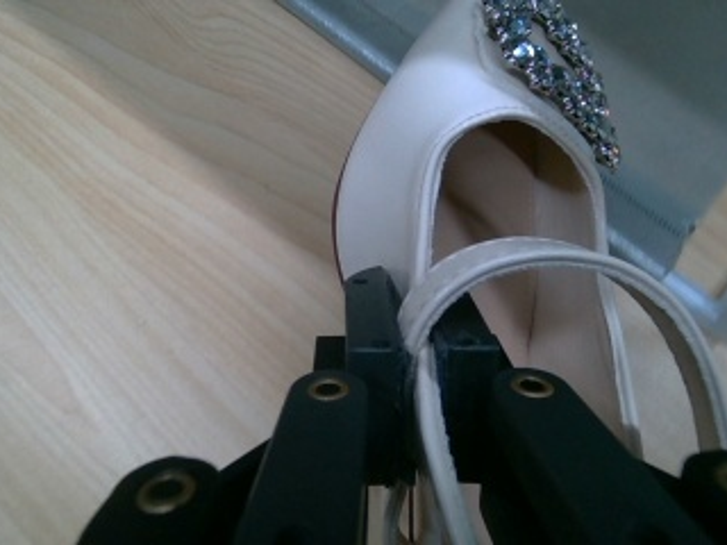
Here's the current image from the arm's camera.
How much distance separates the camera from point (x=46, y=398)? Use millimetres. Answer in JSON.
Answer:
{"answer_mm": 183}
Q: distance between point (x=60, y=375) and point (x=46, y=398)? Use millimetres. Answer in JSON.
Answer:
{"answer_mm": 9}
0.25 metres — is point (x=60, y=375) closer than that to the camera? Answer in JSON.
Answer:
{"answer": true}
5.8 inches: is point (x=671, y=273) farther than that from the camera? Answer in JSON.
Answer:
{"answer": true}
